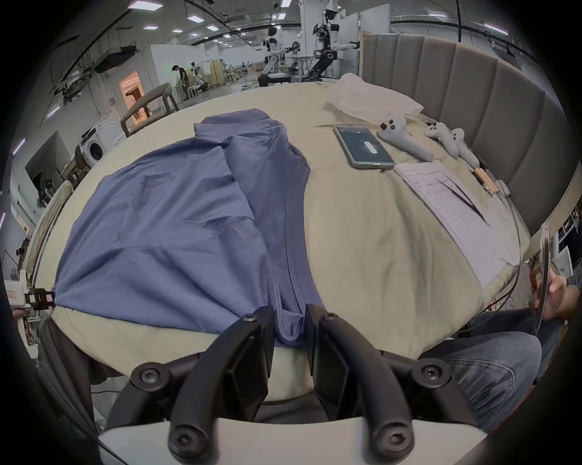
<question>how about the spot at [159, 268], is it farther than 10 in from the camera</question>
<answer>No.</answer>
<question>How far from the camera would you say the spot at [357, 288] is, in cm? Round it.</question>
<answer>13 cm.</answer>
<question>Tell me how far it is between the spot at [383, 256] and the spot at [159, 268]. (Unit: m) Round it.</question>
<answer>0.22 m.</answer>
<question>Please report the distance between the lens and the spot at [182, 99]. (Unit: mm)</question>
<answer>4183 mm.</answer>
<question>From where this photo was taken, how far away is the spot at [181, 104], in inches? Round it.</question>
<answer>152 in.</answer>
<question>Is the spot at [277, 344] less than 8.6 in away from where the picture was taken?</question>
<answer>Yes.</answer>
